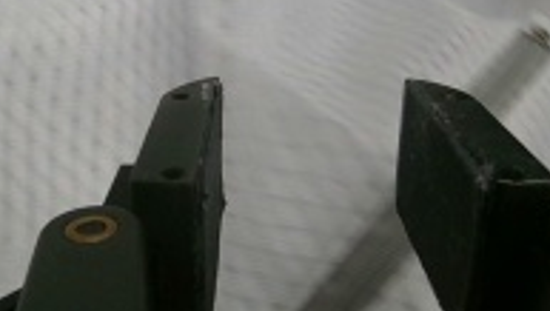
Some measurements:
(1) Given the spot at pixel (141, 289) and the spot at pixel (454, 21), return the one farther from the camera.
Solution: Probably the spot at pixel (454, 21).
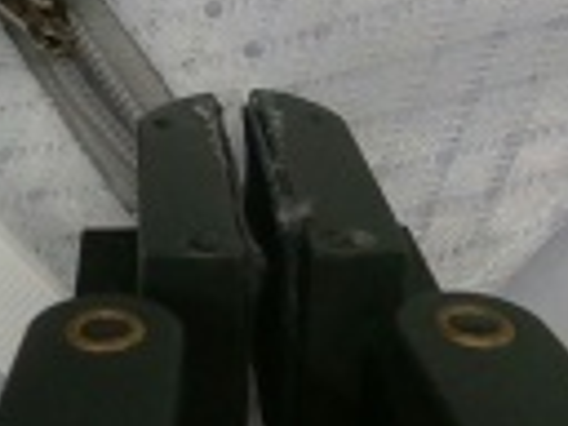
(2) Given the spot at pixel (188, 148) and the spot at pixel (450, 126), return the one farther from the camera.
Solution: Probably the spot at pixel (450, 126).
